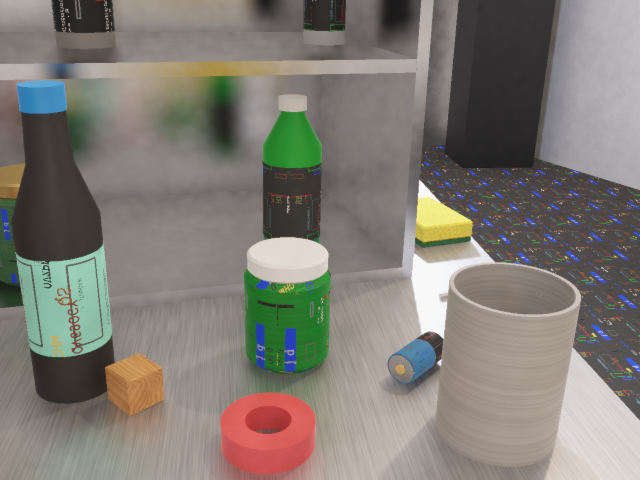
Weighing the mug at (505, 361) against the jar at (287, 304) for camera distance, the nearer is the mug.
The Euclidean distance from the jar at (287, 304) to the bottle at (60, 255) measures 16.8 cm.
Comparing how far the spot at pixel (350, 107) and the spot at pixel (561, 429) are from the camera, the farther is the spot at pixel (350, 107).
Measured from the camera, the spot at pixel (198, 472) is 44.9 cm away.
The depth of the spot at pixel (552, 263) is 255.1 cm.
